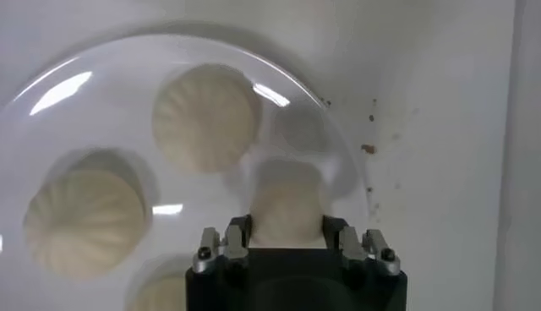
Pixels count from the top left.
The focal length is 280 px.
The picture puts the surface at [10, 135] at a depth of 0.201 metres.
The picture puts the surface at [321, 49] at a depth of 0.256 metres.
The picture puts the surface at [331, 135] at a depth of 0.239 metres.
The picture puts the surface at [113, 38] at a depth of 0.230 metres.
The picture puts the surface at [148, 172] at a depth of 0.233 metres.
